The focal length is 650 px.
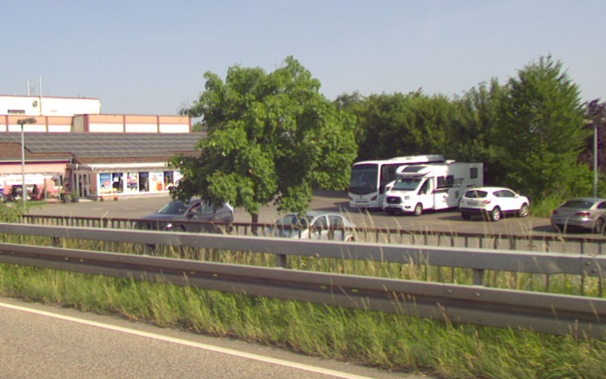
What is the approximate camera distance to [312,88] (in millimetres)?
18163

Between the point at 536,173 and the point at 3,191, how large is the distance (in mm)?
39610

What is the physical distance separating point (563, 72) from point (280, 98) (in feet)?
80.9

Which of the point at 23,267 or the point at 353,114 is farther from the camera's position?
the point at 353,114

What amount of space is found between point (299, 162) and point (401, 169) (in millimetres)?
22555

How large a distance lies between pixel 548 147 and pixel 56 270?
107 feet

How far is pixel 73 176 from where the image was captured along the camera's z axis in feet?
182

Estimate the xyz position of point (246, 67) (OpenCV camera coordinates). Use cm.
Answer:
(-161, -337, 1847)

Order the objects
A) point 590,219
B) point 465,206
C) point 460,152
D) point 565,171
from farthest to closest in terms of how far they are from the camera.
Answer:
1. point 460,152
2. point 565,171
3. point 465,206
4. point 590,219

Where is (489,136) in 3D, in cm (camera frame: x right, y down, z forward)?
(1039, -297, 3922)

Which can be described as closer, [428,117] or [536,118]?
[536,118]

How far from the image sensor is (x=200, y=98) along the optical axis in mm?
18130

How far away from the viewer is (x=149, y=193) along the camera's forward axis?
55504 mm

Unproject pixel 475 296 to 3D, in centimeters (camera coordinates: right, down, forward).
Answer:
(354, 216, 1450)

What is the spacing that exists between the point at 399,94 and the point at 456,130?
12.5 m

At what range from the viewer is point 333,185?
734 inches

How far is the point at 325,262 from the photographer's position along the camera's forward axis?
719 cm

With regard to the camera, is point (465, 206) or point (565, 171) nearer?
point (465, 206)

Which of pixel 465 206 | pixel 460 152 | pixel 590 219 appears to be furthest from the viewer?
pixel 460 152

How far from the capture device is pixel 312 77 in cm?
1833

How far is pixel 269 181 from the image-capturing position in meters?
16.6

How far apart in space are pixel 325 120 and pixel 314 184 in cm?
169

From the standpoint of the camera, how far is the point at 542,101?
36.6 metres
